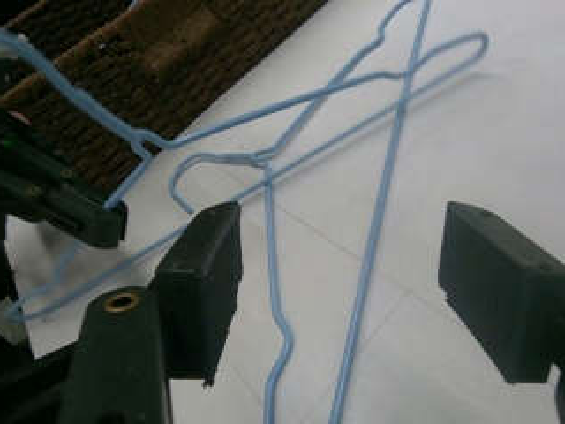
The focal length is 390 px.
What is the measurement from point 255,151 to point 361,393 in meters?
0.208

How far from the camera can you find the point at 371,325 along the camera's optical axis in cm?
19.4

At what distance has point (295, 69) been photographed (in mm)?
370

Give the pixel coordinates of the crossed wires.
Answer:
[375,230]

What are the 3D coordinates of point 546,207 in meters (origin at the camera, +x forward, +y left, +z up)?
(0.187, -0.135, 0.002)

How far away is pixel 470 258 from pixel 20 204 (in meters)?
0.237

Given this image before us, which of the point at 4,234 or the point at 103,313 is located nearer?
the point at 103,313

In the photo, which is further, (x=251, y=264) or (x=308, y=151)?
(x=308, y=151)

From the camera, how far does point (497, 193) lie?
0.204m

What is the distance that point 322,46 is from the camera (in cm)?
37.3

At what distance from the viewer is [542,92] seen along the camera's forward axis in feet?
0.747

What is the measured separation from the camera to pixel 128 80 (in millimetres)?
343

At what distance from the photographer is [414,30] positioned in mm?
323

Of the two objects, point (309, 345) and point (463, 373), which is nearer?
point (463, 373)

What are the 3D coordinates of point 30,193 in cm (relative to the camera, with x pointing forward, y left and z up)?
(22.3, 14.1, 1.0)

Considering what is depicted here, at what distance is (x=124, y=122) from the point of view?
357 mm

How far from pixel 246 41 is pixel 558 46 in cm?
27.3

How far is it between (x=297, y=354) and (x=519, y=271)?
154mm
